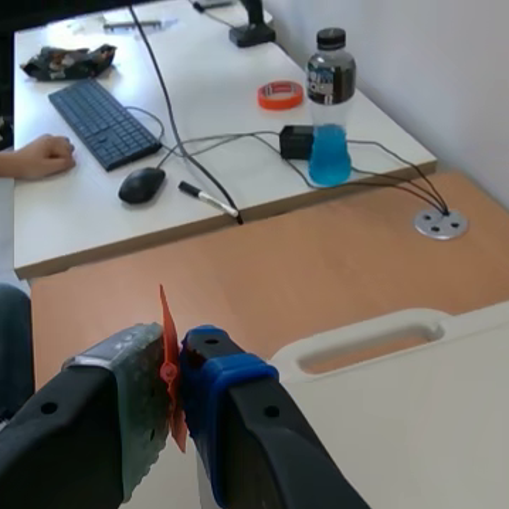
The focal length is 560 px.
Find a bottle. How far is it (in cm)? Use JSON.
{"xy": [331, 67], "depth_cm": 75.1}
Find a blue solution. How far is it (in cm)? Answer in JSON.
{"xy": [331, 163], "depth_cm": 86.9}
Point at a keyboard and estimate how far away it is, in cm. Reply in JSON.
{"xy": [111, 132], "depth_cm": 106.1}
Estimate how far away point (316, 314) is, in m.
0.706
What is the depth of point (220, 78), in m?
1.210
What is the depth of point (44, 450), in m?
0.081
